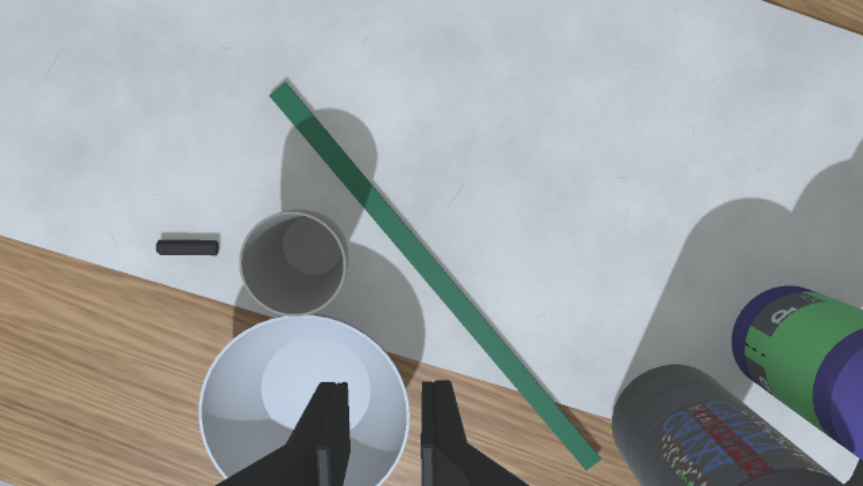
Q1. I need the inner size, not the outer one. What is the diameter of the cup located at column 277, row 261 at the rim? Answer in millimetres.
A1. Roughly 45 mm.

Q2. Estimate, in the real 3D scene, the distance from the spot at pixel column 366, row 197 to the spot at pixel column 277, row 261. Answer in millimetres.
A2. Roughly 55 mm.

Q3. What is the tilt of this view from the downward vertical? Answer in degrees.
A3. Roughly 9 deg.

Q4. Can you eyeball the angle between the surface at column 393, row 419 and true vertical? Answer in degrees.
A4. Roughly 31 deg.

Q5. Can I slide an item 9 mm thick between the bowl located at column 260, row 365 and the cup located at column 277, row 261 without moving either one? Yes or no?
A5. No.

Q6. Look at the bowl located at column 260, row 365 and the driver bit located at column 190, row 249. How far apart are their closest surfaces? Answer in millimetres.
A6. Roughly 48 mm.

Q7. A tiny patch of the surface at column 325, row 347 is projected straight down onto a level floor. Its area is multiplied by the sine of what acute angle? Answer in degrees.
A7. Roughly 90 deg.

